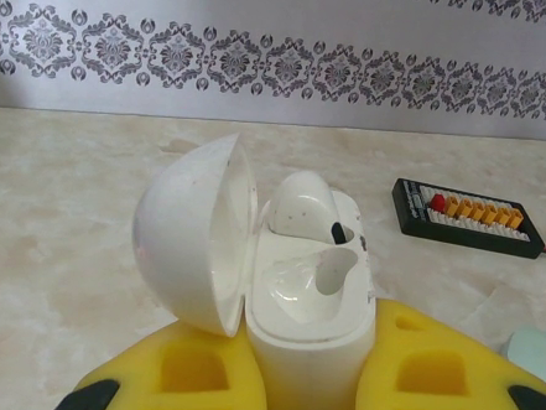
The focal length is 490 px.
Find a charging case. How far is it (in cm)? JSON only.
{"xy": [289, 266], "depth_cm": 8.0}
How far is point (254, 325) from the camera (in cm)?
7.0
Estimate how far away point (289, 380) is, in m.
0.07
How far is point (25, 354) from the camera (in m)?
0.28
